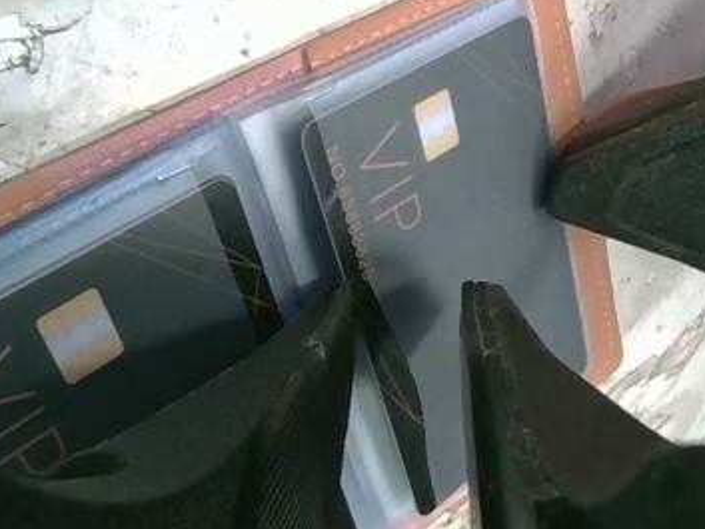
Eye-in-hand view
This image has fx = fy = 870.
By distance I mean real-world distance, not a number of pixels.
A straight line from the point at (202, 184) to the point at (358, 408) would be 5.5 cm long.
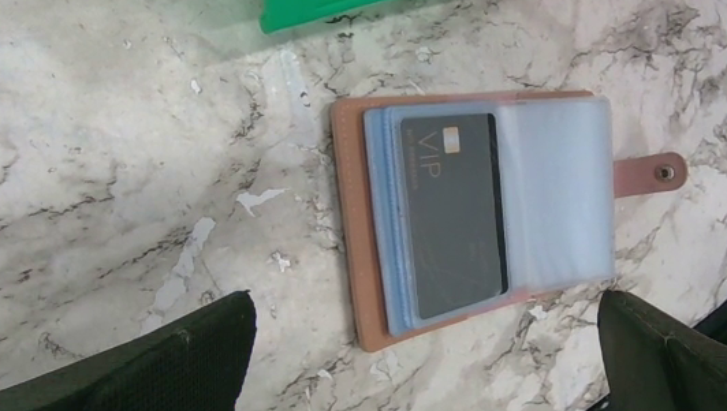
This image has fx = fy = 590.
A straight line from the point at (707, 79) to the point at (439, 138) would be 24.1 cm long.
